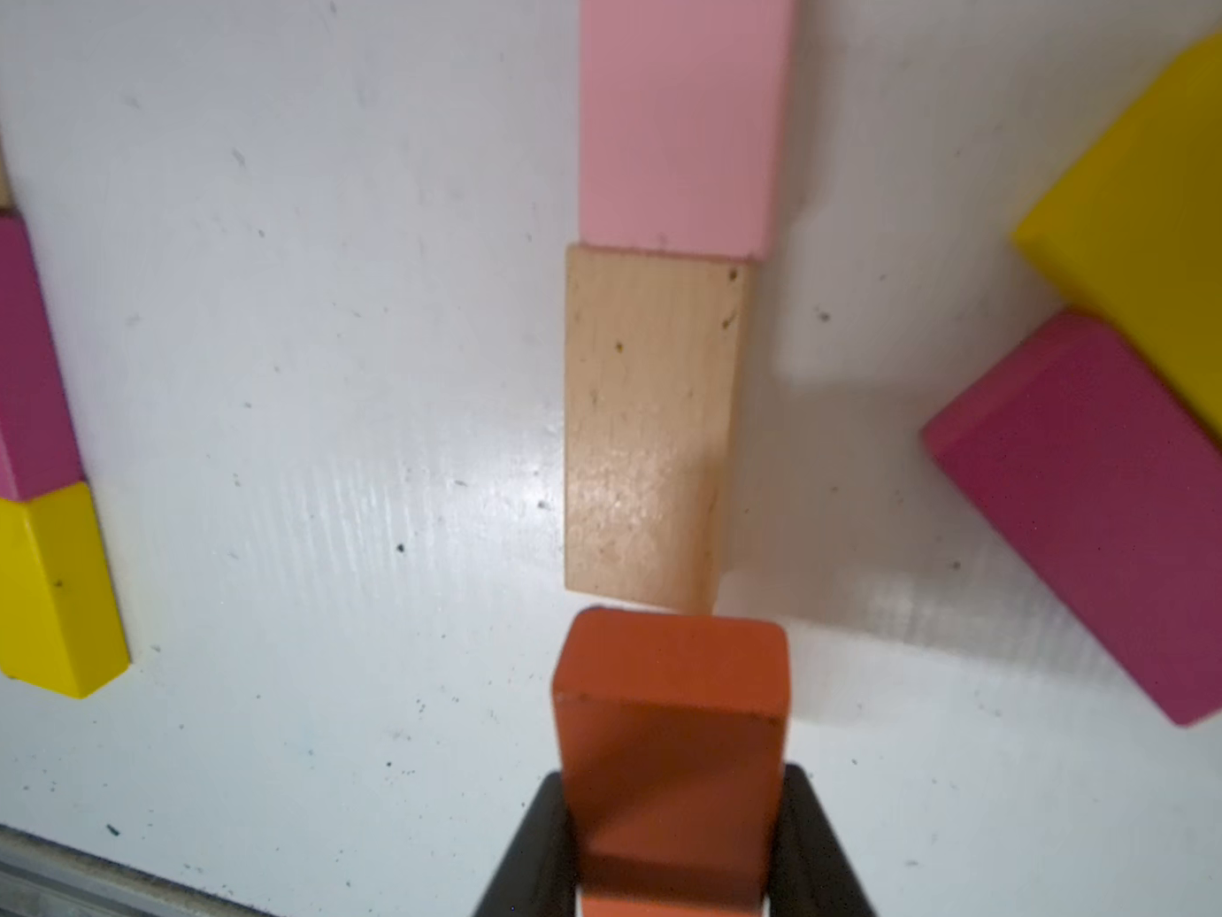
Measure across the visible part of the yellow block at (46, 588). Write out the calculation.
Actual span ≈ 5.4 cm
Endpoints: (19, 503), (82, 697)
Apparent span = √((82 - 19)² + (697 - 503)²) = 204 px
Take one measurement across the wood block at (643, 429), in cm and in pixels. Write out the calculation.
Actual span ≈ 2.9 cm
Endpoints: (566, 421), (731, 439)
Apparent span = √((731 - 566)² + (439 - 421)²) = 166 px
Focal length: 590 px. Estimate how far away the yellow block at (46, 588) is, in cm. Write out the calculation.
Depth = focal length · actual span / apparent span = 590 · 5.4 / 204 = 15.6 cm
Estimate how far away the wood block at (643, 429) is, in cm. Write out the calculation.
Depth = focal length · actual span / apparent span = 590 · 2.9 / 166 = 10.3 cm
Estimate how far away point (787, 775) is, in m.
0.093
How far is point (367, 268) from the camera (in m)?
0.116
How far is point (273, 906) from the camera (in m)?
0.191
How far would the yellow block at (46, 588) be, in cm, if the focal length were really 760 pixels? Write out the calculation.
Depth = focal length · actual span / apparent span = 760 · 5.4 / 204 = 20.1 cm
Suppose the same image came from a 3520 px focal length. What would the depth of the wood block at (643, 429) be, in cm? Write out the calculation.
Depth = focal length · actual span / apparent span = 3520 · 2.9 / 166 = 61.5 cm
